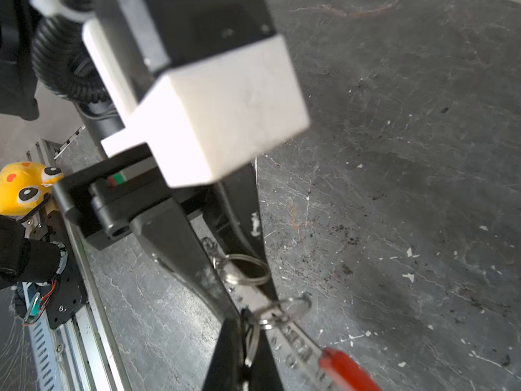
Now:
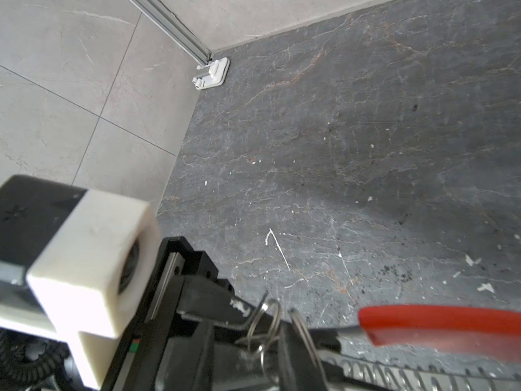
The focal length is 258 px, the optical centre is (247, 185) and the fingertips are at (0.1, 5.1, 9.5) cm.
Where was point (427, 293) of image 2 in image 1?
[362, 260]
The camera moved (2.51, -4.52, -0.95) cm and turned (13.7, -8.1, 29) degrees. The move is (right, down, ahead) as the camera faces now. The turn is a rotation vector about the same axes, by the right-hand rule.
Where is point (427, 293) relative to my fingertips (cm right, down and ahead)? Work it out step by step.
Match in image 1: (362, 260)
Lens distortion: small
Without the rotation = (362, 260) rotated by (-13.7, 8.1, -29) degrees = (462, 251)
Shift in y = 251 - 293 = -42 px
Pixels from centre = 251 - 185 = 66 px
Depth = (focal length * move down - pixels from centre * move ahead) / shift = (258 * (-4.52) - 66 * (-0.95)) / (-42) = (-1166.16 - (-62.7)) / (-42) = -1103.46 / (-42) = 26.3 cm
Right of the camera: about 18.3 cm
Down from the camera: about 10.3 cm
From the fingertips = (right, down, depth) - fingertips = (18.3, 10.3, 26.3) - (0.1, 5.1, 9.5) = (18.2, 5.2, 16.8) cm
Between the fingers? no
